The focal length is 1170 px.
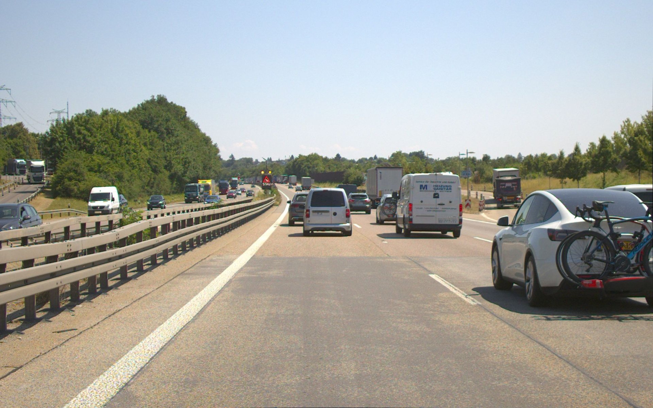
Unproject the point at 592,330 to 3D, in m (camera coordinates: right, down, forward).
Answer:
(2.98, 1.45, 12.95)

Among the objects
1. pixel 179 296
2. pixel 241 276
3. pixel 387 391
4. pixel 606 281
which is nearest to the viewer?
pixel 387 391

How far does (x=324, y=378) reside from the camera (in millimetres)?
9470

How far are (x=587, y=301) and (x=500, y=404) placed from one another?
6.24m

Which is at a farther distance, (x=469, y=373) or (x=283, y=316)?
(x=283, y=316)

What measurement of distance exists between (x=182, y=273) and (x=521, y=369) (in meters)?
12.9

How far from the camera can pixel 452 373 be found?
9.78m

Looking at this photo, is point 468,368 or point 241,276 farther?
point 241,276

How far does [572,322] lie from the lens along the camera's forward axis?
45.1 feet

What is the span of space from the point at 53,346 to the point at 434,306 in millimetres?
5744

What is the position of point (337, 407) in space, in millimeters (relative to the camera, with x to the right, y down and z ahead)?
(94, 1455, 8234)

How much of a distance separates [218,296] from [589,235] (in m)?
5.75

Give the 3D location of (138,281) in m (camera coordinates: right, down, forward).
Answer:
(-3.28, 1.42, 20.55)

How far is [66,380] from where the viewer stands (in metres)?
9.48

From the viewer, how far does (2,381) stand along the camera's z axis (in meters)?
9.38

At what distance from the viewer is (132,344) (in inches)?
463

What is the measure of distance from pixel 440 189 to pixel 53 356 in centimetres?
2981

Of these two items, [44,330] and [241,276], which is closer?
[44,330]

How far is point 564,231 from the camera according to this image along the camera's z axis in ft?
48.3

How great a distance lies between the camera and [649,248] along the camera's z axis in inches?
539

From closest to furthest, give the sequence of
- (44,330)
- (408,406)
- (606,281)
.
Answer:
1. (408,406)
2. (44,330)
3. (606,281)

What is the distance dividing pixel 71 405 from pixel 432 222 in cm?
3212

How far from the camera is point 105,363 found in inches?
411
